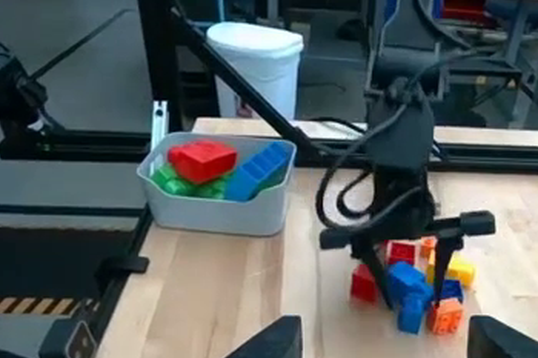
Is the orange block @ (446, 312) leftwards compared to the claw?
No
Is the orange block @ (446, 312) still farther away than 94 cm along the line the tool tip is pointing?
No
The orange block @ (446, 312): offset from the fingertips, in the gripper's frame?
Right 10.7 cm, down 20.0 cm and forward 38.4 cm
